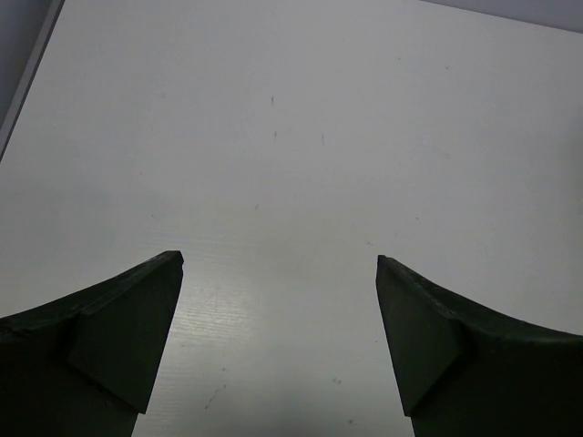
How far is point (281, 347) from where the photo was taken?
37.6cm

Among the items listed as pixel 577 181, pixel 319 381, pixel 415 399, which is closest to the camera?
pixel 415 399

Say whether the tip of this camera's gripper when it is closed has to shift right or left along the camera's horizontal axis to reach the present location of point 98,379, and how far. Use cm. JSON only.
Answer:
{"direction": "left", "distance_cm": 4.1}

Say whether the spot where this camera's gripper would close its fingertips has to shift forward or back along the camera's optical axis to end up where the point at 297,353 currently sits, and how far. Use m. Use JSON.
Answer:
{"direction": "forward", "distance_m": 0.227}

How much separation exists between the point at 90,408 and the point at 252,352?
0.299 meters

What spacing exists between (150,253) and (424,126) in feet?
1.337

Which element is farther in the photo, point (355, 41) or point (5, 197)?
point (355, 41)

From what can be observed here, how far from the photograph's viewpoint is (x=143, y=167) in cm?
42.0

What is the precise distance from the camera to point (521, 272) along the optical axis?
457 mm

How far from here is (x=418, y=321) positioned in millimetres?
98

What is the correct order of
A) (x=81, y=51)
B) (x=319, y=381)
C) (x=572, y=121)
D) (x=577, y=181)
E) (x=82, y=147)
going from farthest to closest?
(x=572, y=121), (x=577, y=181), (x=81, y=51), (x=82, y=147), (x=319, y=381)

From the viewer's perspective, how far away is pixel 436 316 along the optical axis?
86mm

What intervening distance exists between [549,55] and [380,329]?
58.9 centimetres

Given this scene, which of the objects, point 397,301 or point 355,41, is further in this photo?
point 355,41

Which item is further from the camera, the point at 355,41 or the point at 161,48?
the point at 355,41

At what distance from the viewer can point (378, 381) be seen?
38.1cm

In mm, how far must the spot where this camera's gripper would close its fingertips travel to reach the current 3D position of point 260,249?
262

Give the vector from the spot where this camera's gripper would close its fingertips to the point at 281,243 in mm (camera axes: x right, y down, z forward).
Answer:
(-5, 8, 267)

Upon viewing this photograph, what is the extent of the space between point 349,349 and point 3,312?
0.348 m

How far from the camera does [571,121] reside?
573 mm

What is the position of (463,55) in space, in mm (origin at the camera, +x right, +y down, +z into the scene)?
(283, -273, 583)

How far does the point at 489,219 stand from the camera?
477mm

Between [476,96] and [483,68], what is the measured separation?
6.5 cm

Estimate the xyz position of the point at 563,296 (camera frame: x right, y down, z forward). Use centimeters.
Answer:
(35.0, 9.6, 45.5)

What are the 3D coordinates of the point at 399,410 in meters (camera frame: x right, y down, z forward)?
(0.114, 0.198, 0.374)

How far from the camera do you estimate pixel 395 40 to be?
1.862 feet

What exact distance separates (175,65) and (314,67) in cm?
19.5
